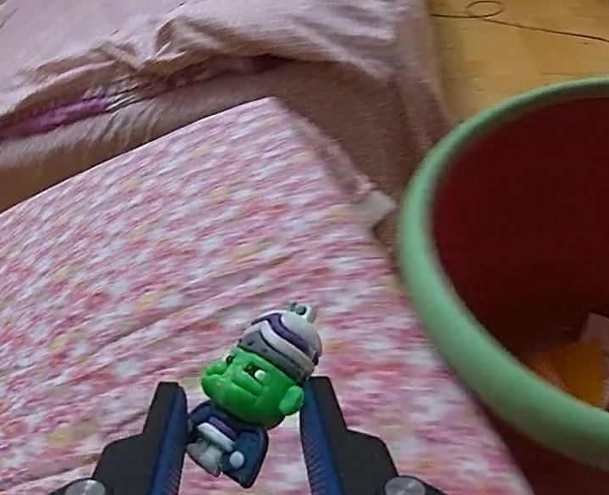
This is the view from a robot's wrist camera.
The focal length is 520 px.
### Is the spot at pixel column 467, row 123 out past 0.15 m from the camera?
yes

